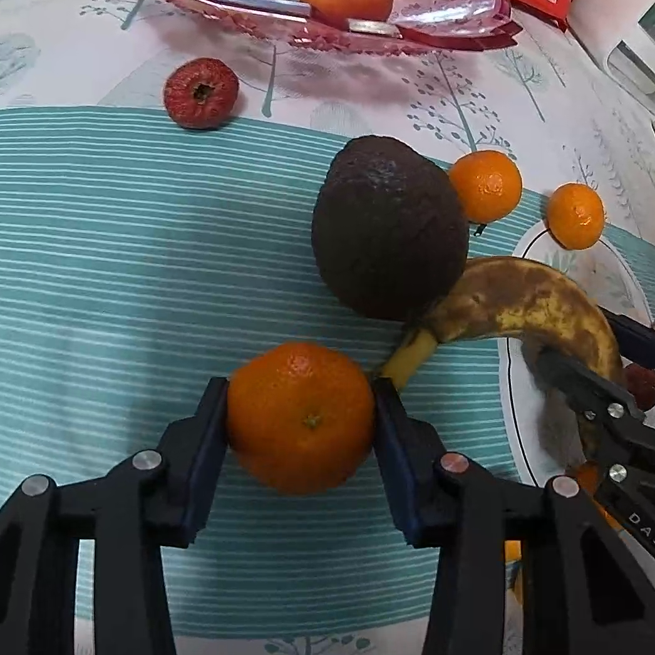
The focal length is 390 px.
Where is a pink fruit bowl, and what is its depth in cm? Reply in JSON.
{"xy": [448, 7], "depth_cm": 20.7}
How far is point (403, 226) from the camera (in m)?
0.11
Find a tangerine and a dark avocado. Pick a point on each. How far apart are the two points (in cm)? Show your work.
Tangerine: at (302, 399), depth ~ 9.9 cm
Dark avocado: at (389, 227), depth ~ 10.9 cm
Offset in the image plane ~ 5.3 cm
Depth offset = 10.9 - 9.9 = 1.0 cm
Distance = sqrt(offset in the image plane**2 + depth offset**2) = sqrt(5.3**2 + 1.0**2) = 5.4 cm
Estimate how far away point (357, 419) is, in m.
0.10
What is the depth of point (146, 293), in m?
0.14
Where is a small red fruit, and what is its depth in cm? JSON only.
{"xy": [201, 91], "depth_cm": 15.0}
